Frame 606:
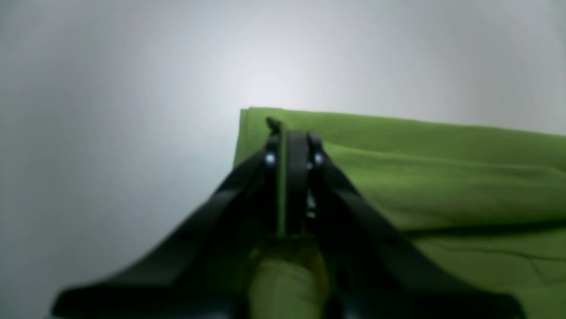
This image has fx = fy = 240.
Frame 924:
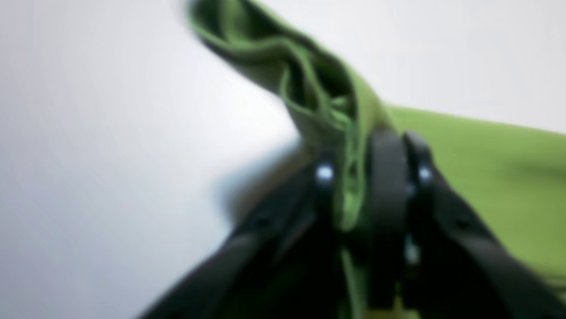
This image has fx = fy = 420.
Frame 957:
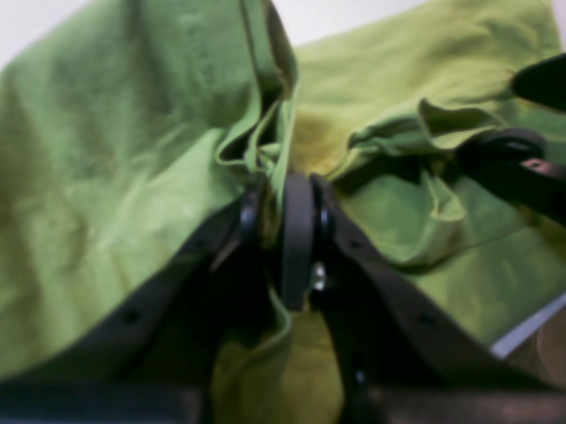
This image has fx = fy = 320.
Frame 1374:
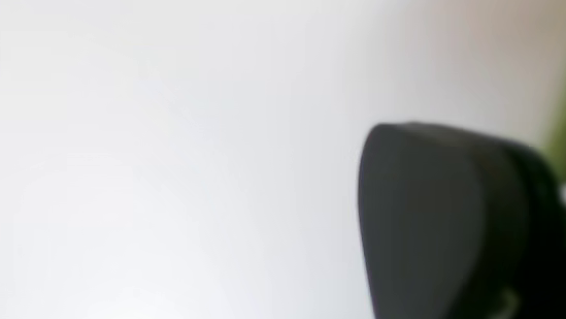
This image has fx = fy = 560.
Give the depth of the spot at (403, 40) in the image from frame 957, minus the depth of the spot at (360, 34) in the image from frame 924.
-2.0 in
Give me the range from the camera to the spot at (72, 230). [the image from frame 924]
8.6 in
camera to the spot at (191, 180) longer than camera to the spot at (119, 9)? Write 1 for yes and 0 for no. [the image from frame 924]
0
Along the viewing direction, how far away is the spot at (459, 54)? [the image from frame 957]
8.6 in
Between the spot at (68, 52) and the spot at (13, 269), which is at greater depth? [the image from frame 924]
the spot at (68, 52)
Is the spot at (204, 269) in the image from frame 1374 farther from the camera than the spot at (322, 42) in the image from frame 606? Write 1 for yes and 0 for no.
1
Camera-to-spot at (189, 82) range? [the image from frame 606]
6.7 in
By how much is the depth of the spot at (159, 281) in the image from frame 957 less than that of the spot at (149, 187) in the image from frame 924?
6.0 in
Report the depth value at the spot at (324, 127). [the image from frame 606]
5.9 in
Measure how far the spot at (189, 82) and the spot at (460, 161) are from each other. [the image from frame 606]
7.3 in
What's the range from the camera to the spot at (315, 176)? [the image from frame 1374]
8.4 in
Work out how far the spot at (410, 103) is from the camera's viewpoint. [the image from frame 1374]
8.1 in
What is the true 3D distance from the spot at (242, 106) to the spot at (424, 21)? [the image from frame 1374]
2.7 in
